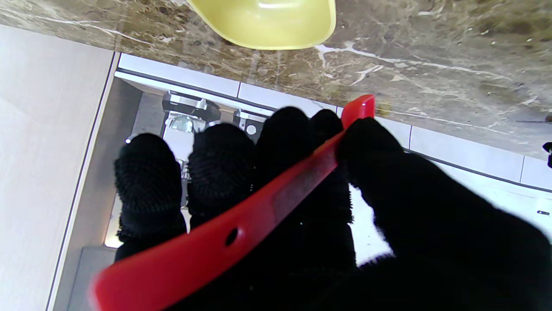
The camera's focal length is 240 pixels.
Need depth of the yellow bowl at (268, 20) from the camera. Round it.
The depth at the yellow bowl at (268, 20) is 18 cm.

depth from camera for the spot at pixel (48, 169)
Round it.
The spot at pixel (48, 169) has a depth from the camera of 43 cm.

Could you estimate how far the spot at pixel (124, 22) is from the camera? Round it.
The spot at pixel (124, 22) sits 28 cm from the camera.

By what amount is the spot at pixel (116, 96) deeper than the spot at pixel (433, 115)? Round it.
How much farther the spot at pixel (116, 96) is than the spot at pixel (433, 115) from the camera: 8 cm.

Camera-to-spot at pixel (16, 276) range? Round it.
In this image, the depth of the spot at pixel (16, 276) is roughly 41 cm.

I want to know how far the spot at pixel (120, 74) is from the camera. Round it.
The distance from the camera to the spot at pixel (120, 74) is 47 cm.

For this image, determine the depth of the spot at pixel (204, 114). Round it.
As far as I can tell, the spot at pixel (204, 114) is 49 cm from the camera.

